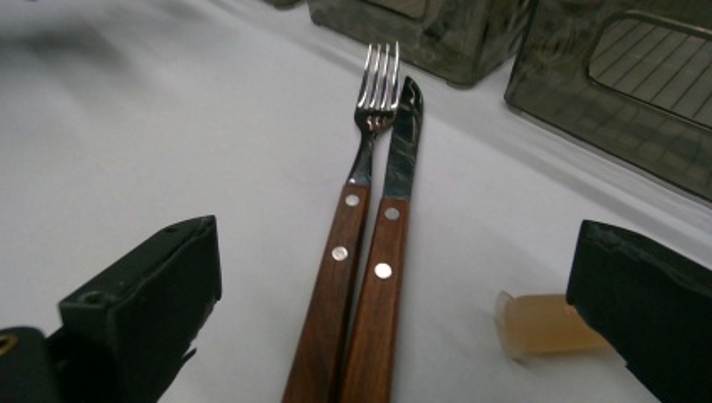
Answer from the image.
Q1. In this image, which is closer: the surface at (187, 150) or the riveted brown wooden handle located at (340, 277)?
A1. The riveted brown wooden handle located at (340, 277)

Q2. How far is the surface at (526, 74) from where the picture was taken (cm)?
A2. 18.3 centimetres

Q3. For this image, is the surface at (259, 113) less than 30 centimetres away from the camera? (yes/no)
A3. Yes

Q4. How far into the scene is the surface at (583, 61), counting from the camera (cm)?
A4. 16.0 centimetres

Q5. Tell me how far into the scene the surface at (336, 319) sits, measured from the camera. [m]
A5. 0.123 metres

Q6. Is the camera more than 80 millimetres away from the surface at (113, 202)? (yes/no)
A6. Yes

